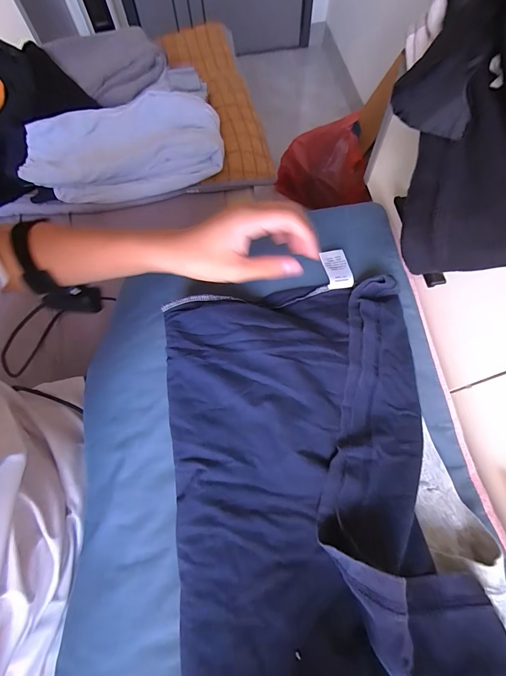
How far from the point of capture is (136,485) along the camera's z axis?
1.002 feet

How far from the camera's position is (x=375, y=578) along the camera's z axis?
0.224m

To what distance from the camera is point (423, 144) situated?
0.300 metres

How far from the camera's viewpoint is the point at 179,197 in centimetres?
68.0

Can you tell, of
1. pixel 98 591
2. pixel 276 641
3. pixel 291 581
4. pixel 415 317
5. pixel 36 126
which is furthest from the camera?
pixel 36 126

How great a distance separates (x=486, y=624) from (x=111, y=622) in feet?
0.987

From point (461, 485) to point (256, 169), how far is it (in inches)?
27.92

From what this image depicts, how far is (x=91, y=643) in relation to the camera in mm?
269

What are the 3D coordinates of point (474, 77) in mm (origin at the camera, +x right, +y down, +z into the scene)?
(189, -221, 264)

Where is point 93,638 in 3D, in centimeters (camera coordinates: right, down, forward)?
(-13.9, 26.1, 27.0)

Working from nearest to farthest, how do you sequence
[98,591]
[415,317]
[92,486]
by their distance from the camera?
[98,591] < [92,486] < [415,317]

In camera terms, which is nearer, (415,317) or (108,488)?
(108,488)

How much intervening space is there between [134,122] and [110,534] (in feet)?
2.625

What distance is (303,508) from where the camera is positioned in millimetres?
283

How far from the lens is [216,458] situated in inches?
11.47

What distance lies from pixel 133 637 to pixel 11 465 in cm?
18.3

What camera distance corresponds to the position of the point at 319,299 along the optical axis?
36.3cm

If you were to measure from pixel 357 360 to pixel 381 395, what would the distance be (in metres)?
0.042

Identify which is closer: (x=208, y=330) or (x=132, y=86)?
(x=208, y=330)

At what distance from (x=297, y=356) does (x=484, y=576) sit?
0.767 ft

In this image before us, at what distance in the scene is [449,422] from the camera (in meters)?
0.346

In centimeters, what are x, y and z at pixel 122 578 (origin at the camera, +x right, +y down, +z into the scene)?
(-11.8, 21.8, 28.2)

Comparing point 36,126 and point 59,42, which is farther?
point 59,42
